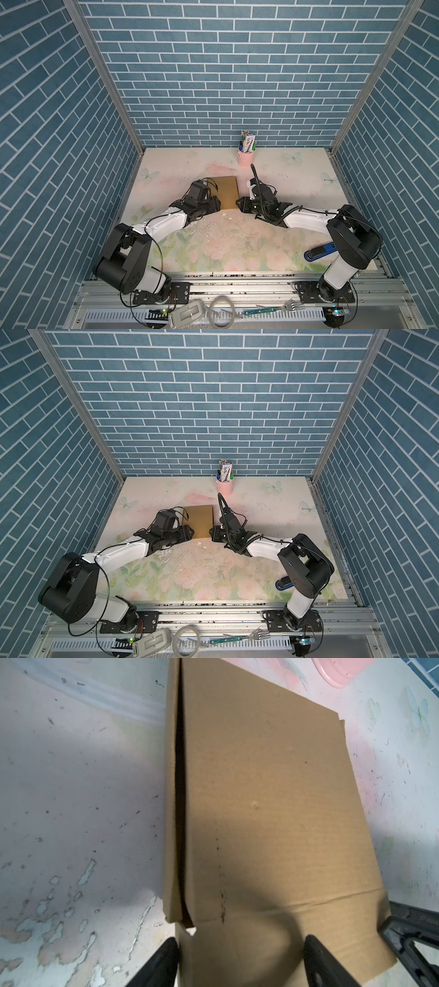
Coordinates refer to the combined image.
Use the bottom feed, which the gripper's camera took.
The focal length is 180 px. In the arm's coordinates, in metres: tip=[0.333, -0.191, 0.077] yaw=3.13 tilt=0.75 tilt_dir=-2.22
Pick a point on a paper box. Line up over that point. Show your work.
Paper box: pixel (268, 800)
Spot straight below the gripper: (238, 945)
Offset right in the image ~ 0.021 m
Offset up in the image ~ 0.073 m
Image right, in the arm's axes = (cos(yaw), sin(yaw)) = (cos(3.13), sin(3.13)) = (-1.000, 0.012)
Image up, in the arm's axes = (-sin(yaw), cos(yaw)) = (-0.012, -1.000)
Move = offset right * image right + offset up * image up = 0.021 * (-1.000, 0.012) + 0.073 * (-0.012, -1.000) = (-0.022, -0.073) m
Target = tip + move = (0.333, -0.191) + (-0.022, -0.073) = (0.311, -0.264) m
Length of the move = sqrt((-0.022)**2 + (-0.073)**2) = 0.076 m
Lined up before the move (within 0.02 m)? 0.076 >= 0.02, so no
